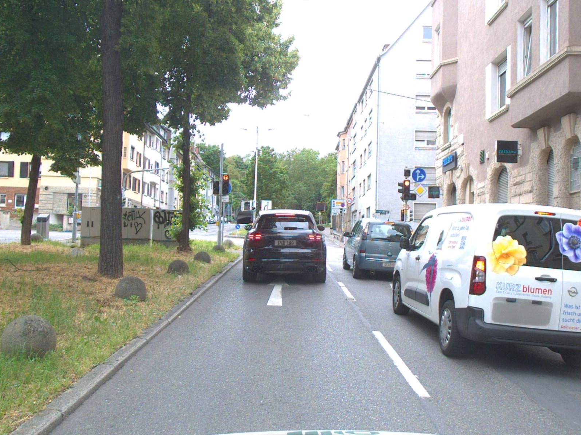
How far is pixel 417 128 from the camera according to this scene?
1789 inches

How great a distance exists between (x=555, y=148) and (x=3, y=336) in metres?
13.5

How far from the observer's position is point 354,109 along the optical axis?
62.2m

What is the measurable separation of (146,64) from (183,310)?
4.24m

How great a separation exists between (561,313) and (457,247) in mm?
1442

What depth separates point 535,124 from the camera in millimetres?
16056

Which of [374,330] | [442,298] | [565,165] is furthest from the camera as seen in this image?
[565,165]

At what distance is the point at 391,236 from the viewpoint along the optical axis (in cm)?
1534

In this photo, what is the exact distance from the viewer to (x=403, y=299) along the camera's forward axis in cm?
963

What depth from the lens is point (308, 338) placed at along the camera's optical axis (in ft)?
24.4

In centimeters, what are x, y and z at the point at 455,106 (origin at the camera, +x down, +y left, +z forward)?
(-439, -688, 2421)

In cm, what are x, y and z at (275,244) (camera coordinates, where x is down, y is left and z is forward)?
(57, 33, 1271)

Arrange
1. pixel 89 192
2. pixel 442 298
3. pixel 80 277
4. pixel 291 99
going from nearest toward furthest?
pixel 442 298
pixel 80 277
pixel 291 99
pixel 89 192

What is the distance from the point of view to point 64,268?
11289 mm

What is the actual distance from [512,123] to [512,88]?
1936 millimetres

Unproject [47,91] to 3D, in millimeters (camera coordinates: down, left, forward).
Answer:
(-2231, 4500, 10939)

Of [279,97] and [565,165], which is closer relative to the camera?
[565,165]

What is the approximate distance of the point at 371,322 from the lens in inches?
347

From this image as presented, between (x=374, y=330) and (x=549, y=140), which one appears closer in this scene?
(x=374, y=330)

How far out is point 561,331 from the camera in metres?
6.18

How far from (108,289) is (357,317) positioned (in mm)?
4132

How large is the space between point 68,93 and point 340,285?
707 cm

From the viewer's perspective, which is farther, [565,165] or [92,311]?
[565,165]
